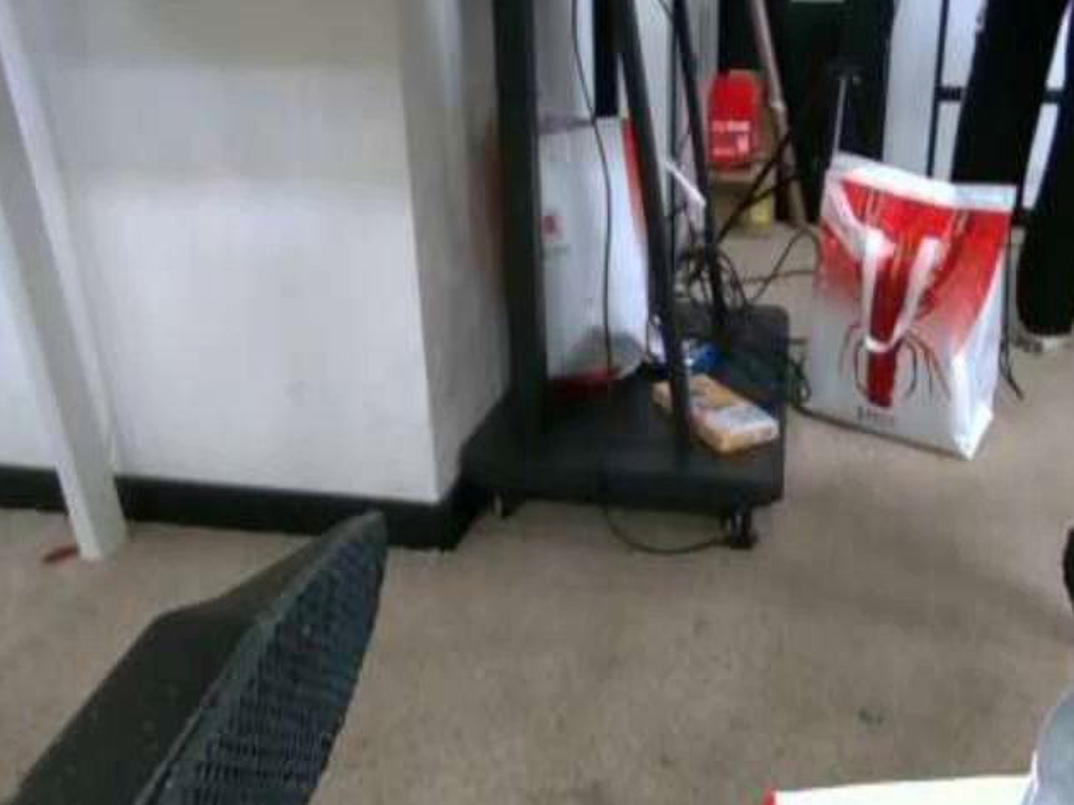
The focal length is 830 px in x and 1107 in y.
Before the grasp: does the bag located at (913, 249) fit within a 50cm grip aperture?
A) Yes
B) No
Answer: A
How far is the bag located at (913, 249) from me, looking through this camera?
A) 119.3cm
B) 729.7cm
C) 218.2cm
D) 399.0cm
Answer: A
